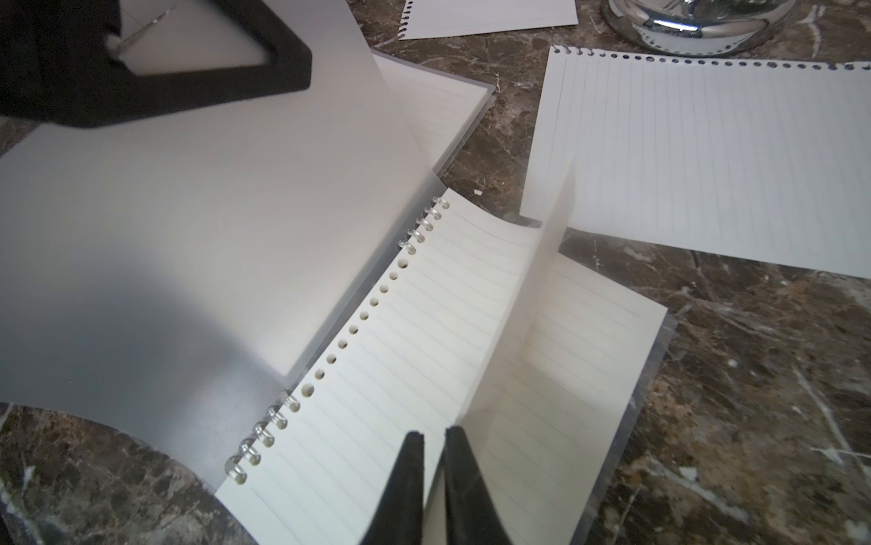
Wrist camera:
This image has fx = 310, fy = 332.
Operator: How far forward is the lined page seen at <440, 99>, measured from the fingertips along where the gripper points?
Robot: For the fingertips to be even with the lined page seen at <440, 99>, the arm must advance 23 centimetres.
Operator: What planar move lines the claw up with the lined notebook seen at <721, 154>, no forward motion?
Robot: For the TCP to aim directly at the lined notebook seen at <721, 154>, the required in-plane correction is 20 centimetres to the right and 6 centimetres up.
Operator: how far do the fingers have to go forward to get to the lined notebook seen at <721, 154>
Robot: Along the gripper's pointing direction, the lined notebook seen at <721, 154> lies ahead of the fingertips by 16 centimetres.
Operator: wrist camera: gripper needs up or down to point at the lined page seen at <440, 99>?
Robot: For the jaws to point directly at the lined page seen at <440, 99>, the camera frame direction is up.
